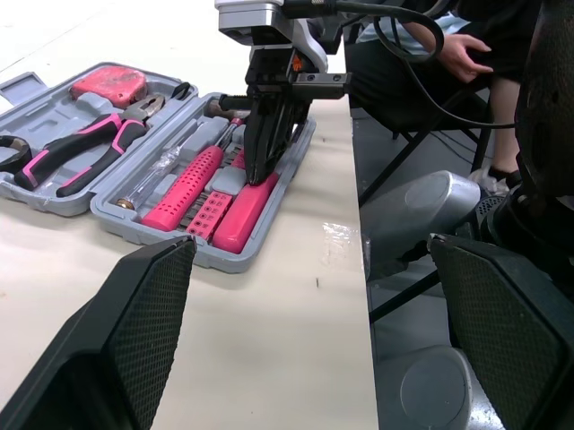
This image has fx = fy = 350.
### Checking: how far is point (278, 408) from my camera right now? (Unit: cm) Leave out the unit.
18.2

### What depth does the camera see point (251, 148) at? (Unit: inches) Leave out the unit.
10.1

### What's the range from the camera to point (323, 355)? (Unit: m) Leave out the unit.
0.204

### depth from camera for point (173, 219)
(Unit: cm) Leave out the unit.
23.8

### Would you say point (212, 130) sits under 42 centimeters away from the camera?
Yes.

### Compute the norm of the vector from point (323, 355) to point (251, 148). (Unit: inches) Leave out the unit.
5.8

